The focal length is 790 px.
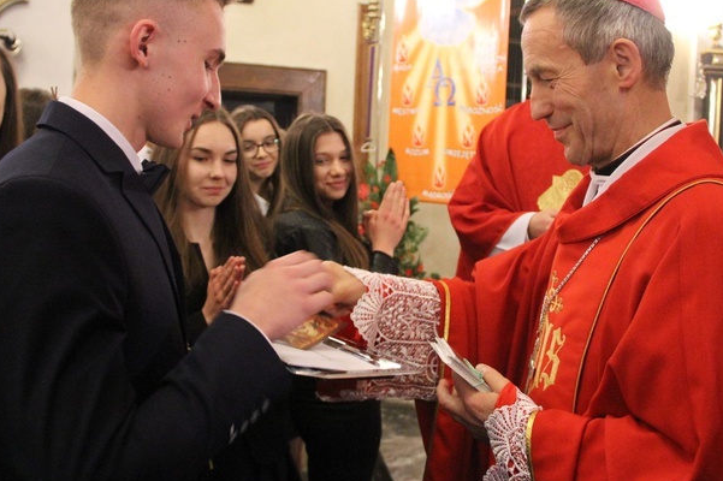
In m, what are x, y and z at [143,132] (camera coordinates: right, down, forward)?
(-0.40, -0.20, 1.46)

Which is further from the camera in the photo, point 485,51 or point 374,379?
point 485,51

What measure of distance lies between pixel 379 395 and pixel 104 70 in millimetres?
1079

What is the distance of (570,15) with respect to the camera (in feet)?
5.95

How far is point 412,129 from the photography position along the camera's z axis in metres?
6.34

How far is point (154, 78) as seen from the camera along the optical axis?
141 centimetres

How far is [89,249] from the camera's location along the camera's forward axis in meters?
1.16

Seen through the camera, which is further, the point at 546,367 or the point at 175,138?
the point at 546,367

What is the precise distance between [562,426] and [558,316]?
1.12 feet

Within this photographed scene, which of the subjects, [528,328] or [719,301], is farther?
[528,328]

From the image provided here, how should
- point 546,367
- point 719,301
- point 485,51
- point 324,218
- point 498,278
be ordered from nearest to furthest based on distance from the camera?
point 719,301, point 546,367, point 498,278, point 324,218, point 485,51

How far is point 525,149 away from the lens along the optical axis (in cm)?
366

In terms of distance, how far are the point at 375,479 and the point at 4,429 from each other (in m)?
3.53

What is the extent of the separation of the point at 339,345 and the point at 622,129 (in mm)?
831

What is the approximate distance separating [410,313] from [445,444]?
1.20ft

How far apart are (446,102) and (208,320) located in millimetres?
3905

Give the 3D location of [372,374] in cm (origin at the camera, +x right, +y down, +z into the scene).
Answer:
(2, 25, 146)

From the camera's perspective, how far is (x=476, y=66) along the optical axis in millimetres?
5732

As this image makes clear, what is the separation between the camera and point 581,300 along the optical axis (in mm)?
1754

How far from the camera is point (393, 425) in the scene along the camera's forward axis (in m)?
5.03

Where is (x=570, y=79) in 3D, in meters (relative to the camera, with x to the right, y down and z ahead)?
(0.49, -0.37, 1.80)

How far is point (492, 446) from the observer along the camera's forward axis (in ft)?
5.29

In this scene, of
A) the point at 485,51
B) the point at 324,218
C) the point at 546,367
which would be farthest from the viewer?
the point at 485,51
